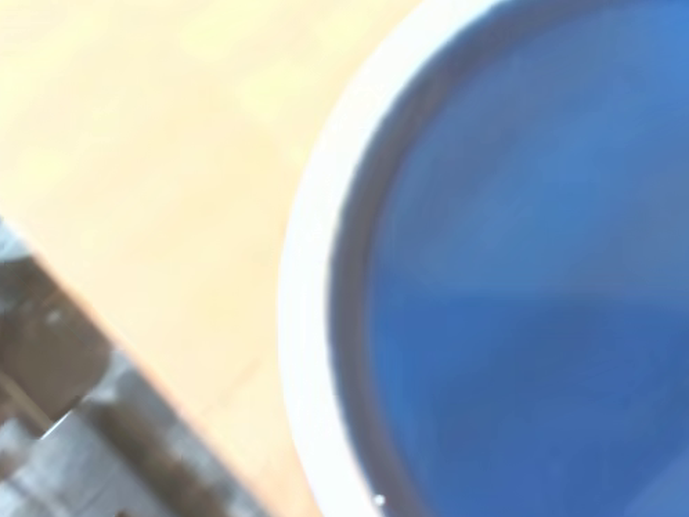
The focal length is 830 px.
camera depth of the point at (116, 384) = 0.25 m
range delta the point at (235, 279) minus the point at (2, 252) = -0.07 m
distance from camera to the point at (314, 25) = 0.18 m
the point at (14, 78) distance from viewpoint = 0.18 m
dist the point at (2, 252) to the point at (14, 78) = 0.09 m
